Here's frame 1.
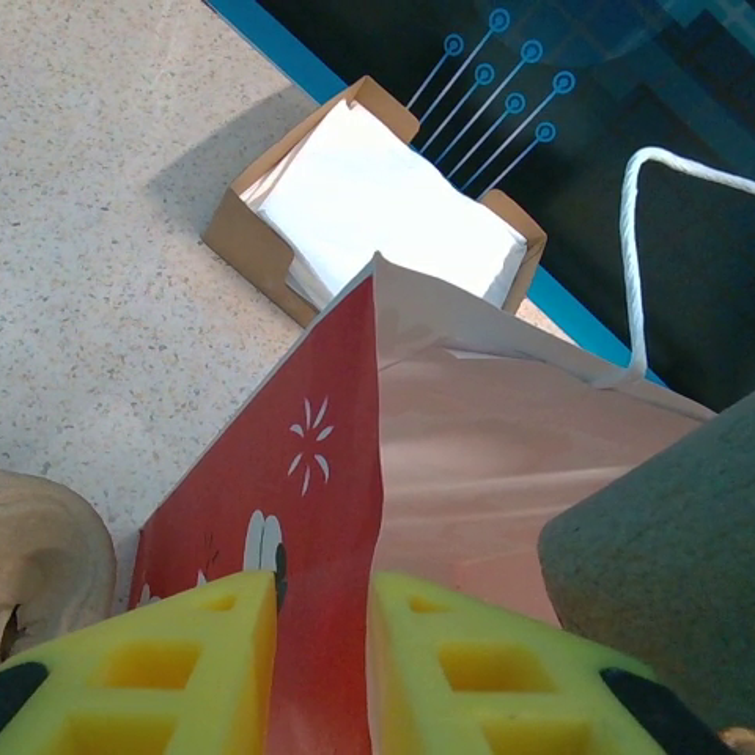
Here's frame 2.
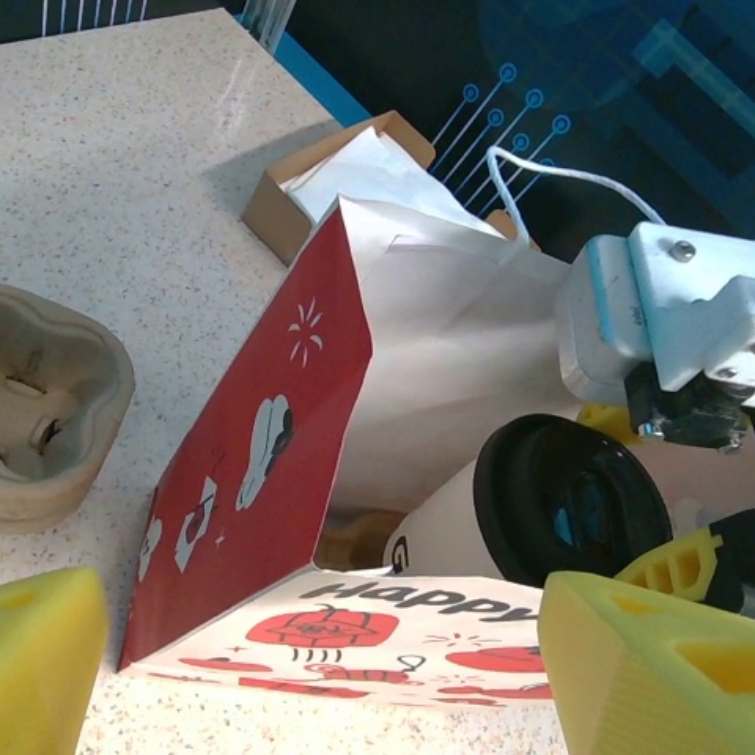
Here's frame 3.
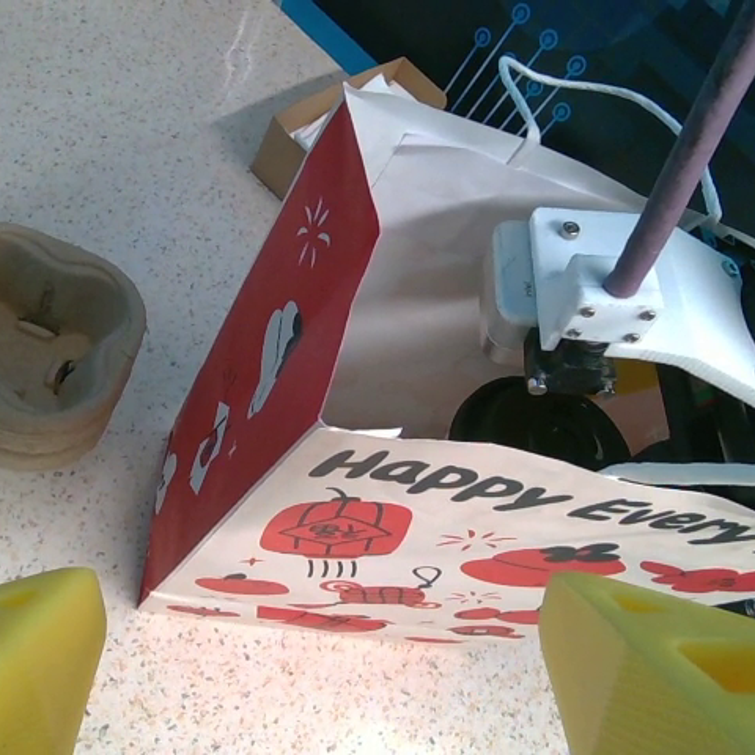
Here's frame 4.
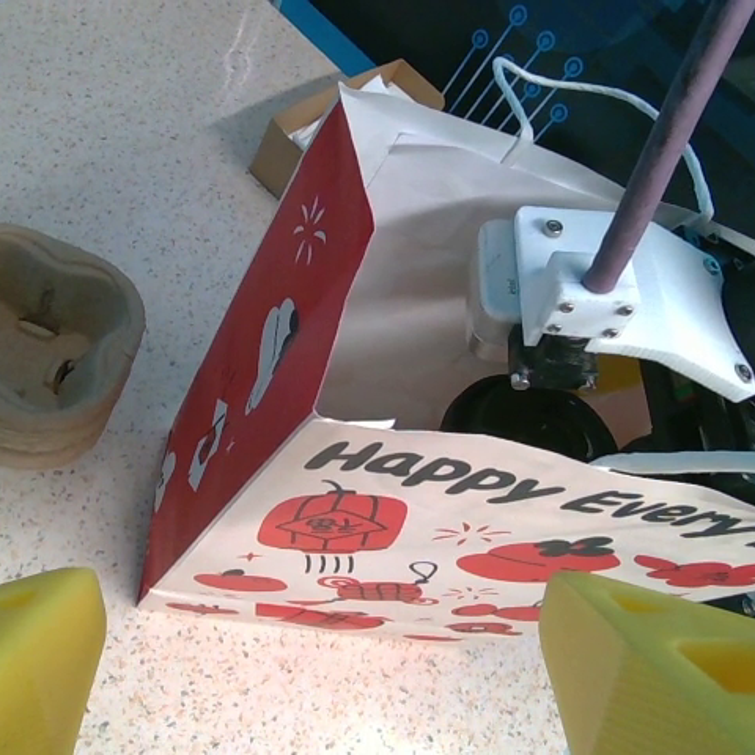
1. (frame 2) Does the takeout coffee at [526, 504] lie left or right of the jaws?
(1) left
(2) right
(2) right
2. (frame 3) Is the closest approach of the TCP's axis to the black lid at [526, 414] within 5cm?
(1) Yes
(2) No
(2) No
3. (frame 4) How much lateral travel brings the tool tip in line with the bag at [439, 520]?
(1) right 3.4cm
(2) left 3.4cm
(1) right 3.4cm
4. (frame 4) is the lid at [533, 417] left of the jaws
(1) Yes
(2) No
(2) No
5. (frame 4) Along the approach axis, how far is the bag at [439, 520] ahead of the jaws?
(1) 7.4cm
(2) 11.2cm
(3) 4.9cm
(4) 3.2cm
(1) 7.4cm
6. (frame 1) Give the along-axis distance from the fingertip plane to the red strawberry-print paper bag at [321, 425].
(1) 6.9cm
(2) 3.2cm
(2) 3.2cm
